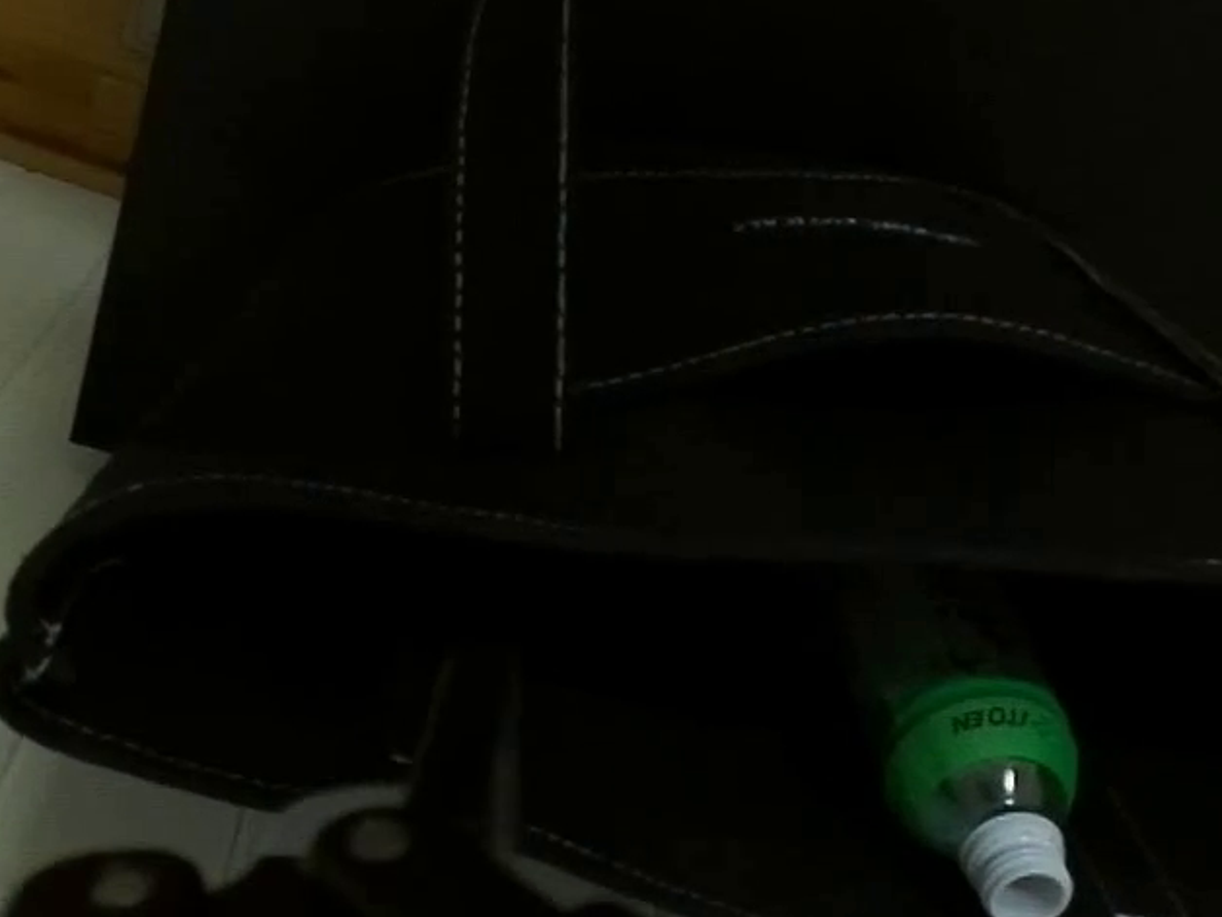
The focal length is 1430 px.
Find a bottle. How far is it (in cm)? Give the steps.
Position in the image: (981, 764)
Endpoints: (884, 767), (1064, 719)
Size in the image = sqrt((1064 - 884)^2 + (767 - 719)^2) = 186 px
Actual size: about 6.0 cm
Distance = focal length * actual size / size in the image = 1430 * 6.0 / 186 = 46.1 cm
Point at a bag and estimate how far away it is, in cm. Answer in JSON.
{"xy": [888, 267], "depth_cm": 45.6}
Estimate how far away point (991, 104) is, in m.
0.608
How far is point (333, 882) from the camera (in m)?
0.110
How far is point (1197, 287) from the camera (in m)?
0.649
